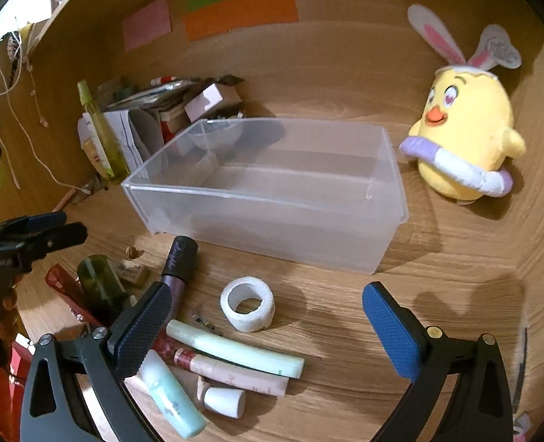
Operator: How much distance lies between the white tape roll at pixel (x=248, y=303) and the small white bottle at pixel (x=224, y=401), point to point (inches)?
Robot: 3.4 inches
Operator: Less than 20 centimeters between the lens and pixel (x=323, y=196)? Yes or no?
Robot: No
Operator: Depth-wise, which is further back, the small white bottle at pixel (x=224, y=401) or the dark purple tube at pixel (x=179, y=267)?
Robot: The dark purple tube
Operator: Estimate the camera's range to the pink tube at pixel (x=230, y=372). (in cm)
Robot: 12.6 centimeters
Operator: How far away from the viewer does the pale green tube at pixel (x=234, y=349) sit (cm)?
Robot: 13.9 centimeters
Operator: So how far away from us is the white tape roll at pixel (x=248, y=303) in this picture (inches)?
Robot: 7.1 inches
